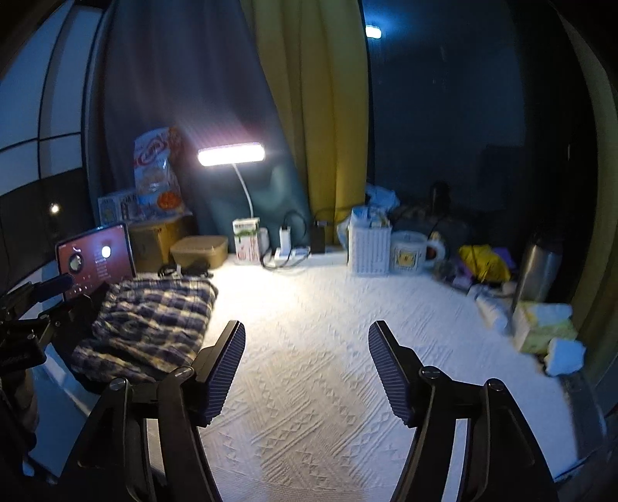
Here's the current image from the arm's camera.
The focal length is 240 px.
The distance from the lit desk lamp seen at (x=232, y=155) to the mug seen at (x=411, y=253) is 474 mm.
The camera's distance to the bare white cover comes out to 286 mm.
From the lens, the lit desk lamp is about 474 mm away.
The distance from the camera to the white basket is 535 mm.
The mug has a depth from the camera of 527 mm.
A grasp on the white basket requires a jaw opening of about 96 mm.
